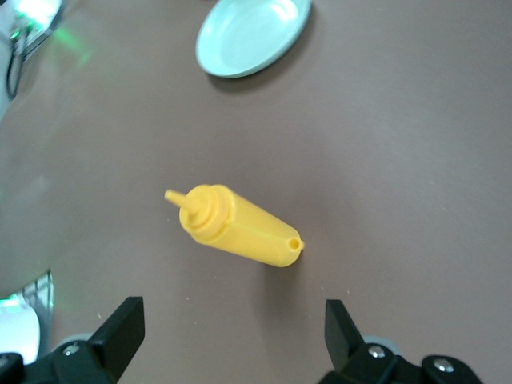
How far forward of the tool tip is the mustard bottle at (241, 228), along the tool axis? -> ~0.075 m
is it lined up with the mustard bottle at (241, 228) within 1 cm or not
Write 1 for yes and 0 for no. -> 0
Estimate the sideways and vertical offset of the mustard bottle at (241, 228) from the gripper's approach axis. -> left: 0.001 m, then up: 0.025 m
